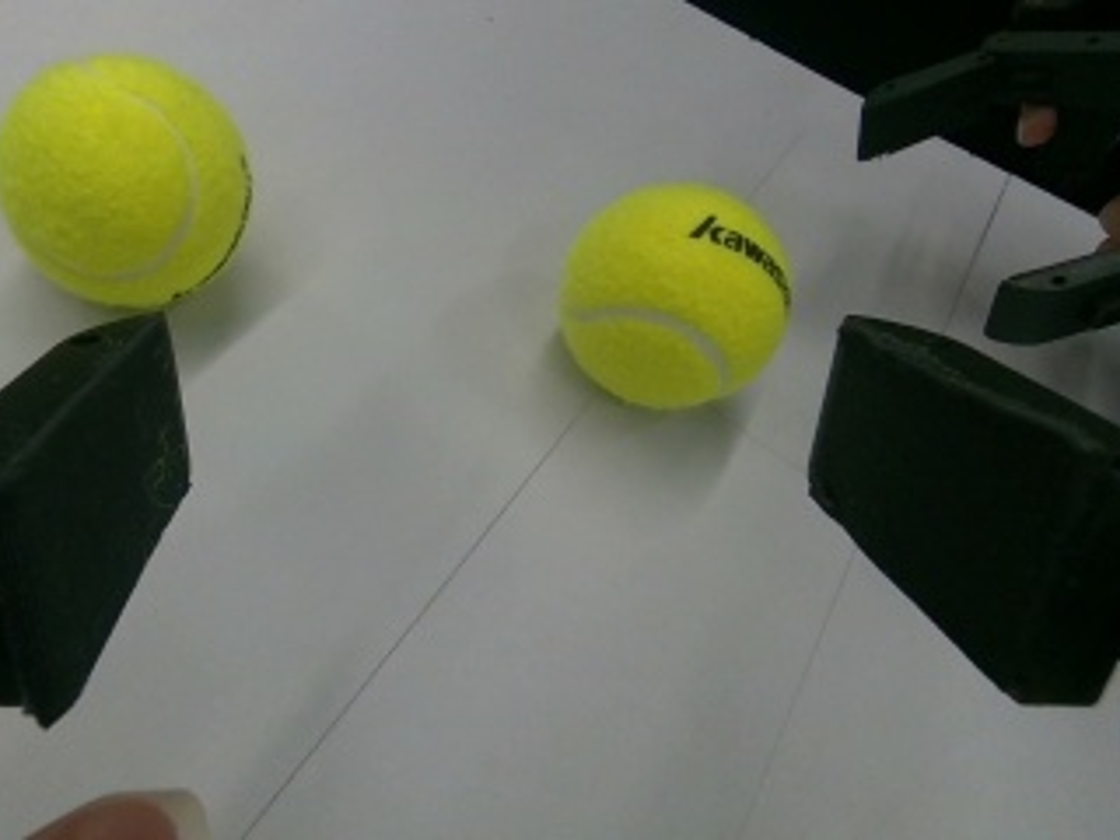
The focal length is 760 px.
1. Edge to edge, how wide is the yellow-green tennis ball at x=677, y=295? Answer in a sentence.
To fit around the yellow-green tennis ball at x=677, y=295, the fingers should spread 6.2 cm.
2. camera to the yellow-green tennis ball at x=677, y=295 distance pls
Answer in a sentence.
Judging by eye, the yellow-green tennis ball at x=677, y=295 is 19.9 cm from the camera.
